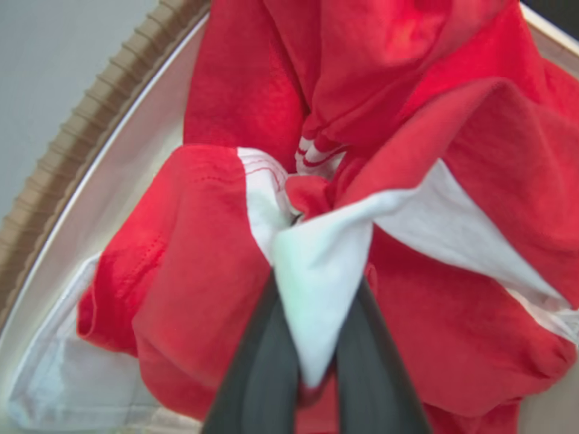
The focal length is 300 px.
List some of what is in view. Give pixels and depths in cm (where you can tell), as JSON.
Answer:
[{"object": "clothing", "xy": [199, 270]}, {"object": "basket", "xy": [51, 187], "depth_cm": 9.3}]

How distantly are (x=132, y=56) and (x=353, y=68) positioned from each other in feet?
0.230

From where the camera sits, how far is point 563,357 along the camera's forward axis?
0.117m

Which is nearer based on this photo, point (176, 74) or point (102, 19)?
point (176, 74)

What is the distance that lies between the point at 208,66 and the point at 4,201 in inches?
9.40

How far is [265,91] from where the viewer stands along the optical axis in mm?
111

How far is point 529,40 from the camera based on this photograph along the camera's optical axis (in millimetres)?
117

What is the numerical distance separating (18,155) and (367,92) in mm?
288

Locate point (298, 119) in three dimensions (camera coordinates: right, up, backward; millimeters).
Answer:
(4, 39, -116)

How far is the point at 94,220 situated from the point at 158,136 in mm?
40

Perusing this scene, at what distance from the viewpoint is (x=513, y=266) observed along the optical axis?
105 mm

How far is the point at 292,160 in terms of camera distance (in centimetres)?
12.5

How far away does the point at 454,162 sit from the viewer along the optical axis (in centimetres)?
9.3

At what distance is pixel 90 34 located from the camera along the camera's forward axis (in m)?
0.247

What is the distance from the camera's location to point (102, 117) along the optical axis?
96 mm

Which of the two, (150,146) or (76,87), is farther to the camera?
(76,87)

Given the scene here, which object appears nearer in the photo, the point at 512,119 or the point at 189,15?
the point at 512,119

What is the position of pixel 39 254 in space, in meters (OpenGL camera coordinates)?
(-0.082, -0.012, -0.098)
